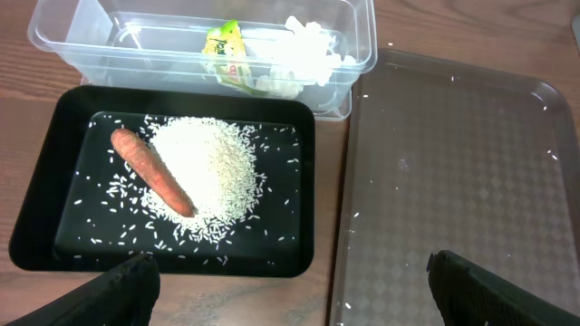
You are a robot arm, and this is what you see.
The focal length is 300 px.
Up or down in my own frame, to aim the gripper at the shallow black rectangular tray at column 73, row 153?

down

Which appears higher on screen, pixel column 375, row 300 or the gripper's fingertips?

the gripper's fingertips

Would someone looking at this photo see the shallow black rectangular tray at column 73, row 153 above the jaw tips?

yes

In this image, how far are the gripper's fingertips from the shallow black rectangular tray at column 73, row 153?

33.3 centimetres

